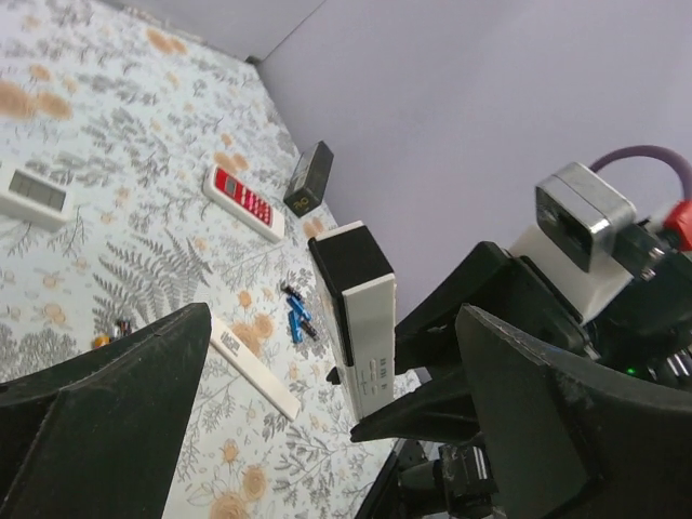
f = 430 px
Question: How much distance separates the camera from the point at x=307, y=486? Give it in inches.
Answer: 17 inches

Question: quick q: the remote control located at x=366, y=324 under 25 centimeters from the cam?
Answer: yes

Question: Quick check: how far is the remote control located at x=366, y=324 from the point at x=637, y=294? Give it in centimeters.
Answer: 19 centimeters

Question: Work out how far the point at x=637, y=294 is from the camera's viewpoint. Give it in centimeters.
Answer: 24 centimeters

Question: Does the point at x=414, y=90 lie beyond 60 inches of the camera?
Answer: no

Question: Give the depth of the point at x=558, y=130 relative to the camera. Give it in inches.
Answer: 27 inches

